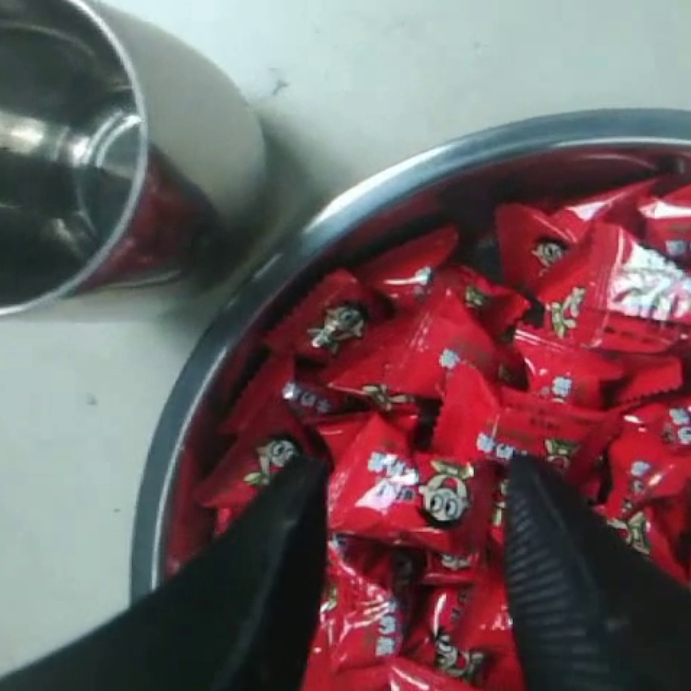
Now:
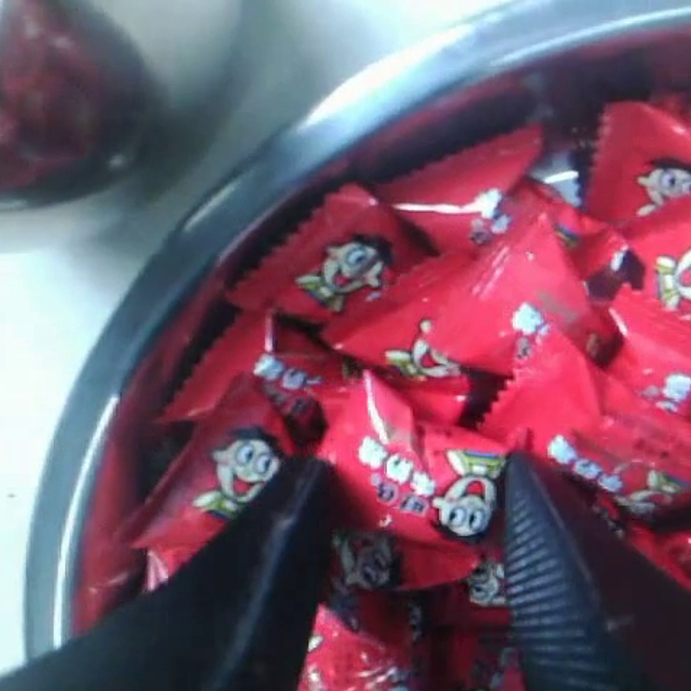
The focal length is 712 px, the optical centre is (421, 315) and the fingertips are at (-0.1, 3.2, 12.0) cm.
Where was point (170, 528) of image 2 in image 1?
[227, 495]
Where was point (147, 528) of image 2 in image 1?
[212, 494]
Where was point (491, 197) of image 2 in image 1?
[426, 274]
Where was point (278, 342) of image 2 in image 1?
[297, 375]
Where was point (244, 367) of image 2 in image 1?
[275, 390]
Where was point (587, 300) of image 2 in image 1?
[493, 339]
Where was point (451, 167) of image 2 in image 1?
[403, 254]
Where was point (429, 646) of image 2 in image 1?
[414, 594]
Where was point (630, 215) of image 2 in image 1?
[534, 276]
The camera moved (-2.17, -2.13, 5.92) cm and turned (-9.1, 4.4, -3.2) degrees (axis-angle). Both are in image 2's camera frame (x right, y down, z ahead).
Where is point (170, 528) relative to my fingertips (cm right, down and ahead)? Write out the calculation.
Match in image 1: (227, 495)
Lens distortion: small
Without the rotation = (227, 495) rotated by (9.1, -4.4, 3.2) degrees = (166, 369)
Shift in y = 369 - 528 = -159 px
Pixels from centre = 369 - 315 = 54 px
Depth = (focal length · move down - pixels from centre · move ahead) / shift = (712 · (-2.13) - 54 · 5.92) / (-159) = (-1516.56 - 319.68) / (-159) = -1836.24 / (-159) = 11.5 cm
Right of the camera = (x - centre x) · depth / focal length = (170 - 421) · 11.5 / 712 = -4.1 cm
Down from the camera = (y - centre y) · depth / focal length = (528 - 315) · 11.5 / 712 = 3.4 cm
From the fingertips = (right, down, depth) - fingertips = (-4.1, 3.4, 11.5) - (-0.1, 3.2, 12.0) = (-4.0, 0.2, -0.5) cm
Between the fingers? maybe
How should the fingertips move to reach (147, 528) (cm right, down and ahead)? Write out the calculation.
Match in image 1: (212, 494)
Lens distortion: small
Without the rotation = (212, 494) rotated by (9.1, -4.4, 3.2) degrees = (151, 367)
Shift in y = 367 - 528 = -161 px
Pixels from centre = 367 - 315 = 52 px
Depth = (focal length · move down - pixels from centre · move ahead) / shift = (712 · (-2.13) - 52 · 5.92) / (-161) = (-1516.56 - 307.84) / (-161) = -1824.4 / (-161) = 11.3 cm
Right of the camera = (x - centre x) · depth / focal length = (147 - 421) · 11.3 / 712 = -4.3 cm
Down from the camera = (y - centre y) · depth / focal length = (528 - 315) · 11.3 / 712 = 3.4 cm
From the fingertips = (right, down, depth) - fingertips = (-4.3, 3.4, 11.3) - (-0.1, 3.2, 12.0) = (-4.2, 0.2, -0.7) cm
Between the fingers? maybe
